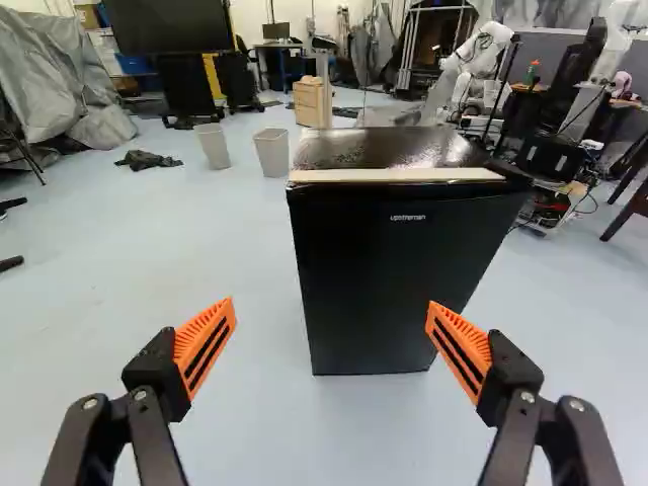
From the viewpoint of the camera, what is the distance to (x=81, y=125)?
3.050 meters

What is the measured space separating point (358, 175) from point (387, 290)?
30.9 centimetres

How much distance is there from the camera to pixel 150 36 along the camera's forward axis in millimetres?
2988

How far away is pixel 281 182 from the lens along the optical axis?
90.73 inches

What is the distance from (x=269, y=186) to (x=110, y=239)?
1.239 meters

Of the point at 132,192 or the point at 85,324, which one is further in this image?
the point at 132,192

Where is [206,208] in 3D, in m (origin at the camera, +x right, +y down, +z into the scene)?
(-1.042, -0.371, 1.954)

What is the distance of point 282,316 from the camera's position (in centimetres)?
116.9

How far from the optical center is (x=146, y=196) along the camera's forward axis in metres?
2.107

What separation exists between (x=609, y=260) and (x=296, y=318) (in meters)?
1.949

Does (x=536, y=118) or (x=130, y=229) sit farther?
(x=536, y=118)

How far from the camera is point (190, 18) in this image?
2.888 metres

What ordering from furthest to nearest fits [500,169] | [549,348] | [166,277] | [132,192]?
[132,192]
[166,277]
[549,348]
[500,169]

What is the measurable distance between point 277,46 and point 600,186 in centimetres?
654.0

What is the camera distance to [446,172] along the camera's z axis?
1.666ft

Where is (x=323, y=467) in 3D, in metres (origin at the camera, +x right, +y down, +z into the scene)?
(-0.034, 0.669, 0.748)

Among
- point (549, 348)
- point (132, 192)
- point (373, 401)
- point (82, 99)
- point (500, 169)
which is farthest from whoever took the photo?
point (82, 99)

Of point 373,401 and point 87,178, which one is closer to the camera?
point 373,401

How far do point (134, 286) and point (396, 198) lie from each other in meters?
1.526

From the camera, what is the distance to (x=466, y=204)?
1.564ft

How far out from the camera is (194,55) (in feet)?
10.193

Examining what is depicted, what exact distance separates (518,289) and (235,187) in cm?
227.6

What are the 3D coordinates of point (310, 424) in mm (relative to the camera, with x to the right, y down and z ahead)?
(-83, 593, 834)
